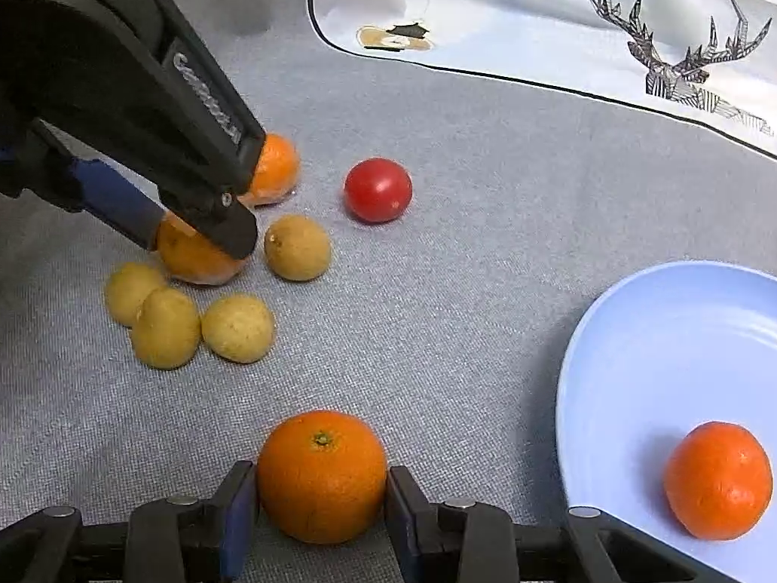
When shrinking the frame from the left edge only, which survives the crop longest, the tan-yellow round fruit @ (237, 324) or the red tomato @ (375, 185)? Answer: the red tomato
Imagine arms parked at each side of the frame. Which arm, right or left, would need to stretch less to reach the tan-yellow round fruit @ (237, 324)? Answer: left
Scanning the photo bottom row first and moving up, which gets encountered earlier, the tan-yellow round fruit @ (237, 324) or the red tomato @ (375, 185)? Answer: the tan-yellow round fruit
